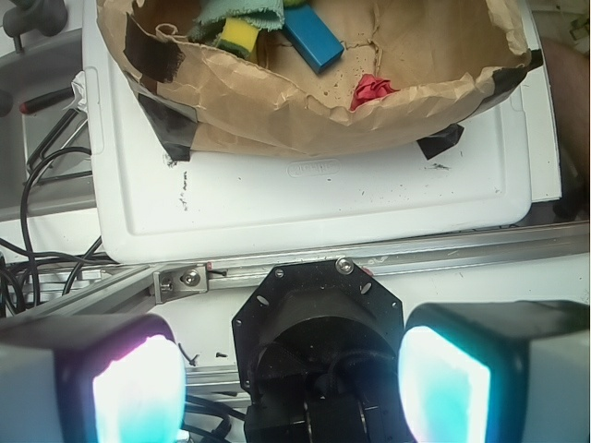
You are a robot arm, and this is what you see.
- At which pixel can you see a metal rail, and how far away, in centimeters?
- 249,275, 30.5 cm
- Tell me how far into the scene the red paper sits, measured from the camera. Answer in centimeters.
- 24.4 cm
